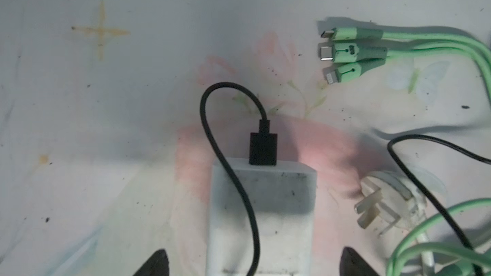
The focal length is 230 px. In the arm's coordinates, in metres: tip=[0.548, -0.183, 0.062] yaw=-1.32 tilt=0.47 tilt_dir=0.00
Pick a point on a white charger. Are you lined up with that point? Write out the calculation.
White charger: at (259, 221)
Spot straight below the gripper: (244, 232)
Gap right in the picture ≈ 0.008 m
Gap up in the picture ≈ 0.005 m
Picture right, in the arm's axes = (cos(yaw), sin(yaw)) = (cos(-1.32), sin(-1.32)) = (0.248, -0.969)
Picture up, in the arm's axes = (-sin(yaw), cos(yaw)) = (0.969, 0.248)
Move = gap right × picture right + gap up × picture up = 0.008 × (0.248, -0.969) + 0.005 × (0.969, 0.248) = (0.007, -0.007) m
New position = tip + move = (0.548, -0.183) + (0.007, -0.007) = (0.555, -0.190) m
Distance to move = √(0.007² + (-0.007)²) = 0.010 m
Lined up (within 0.02 m)? 0.010 < 0.02, so yes
